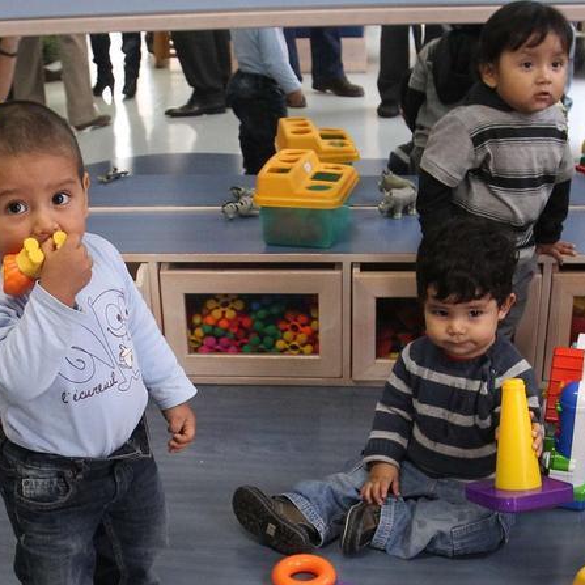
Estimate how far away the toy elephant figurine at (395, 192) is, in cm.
253.3
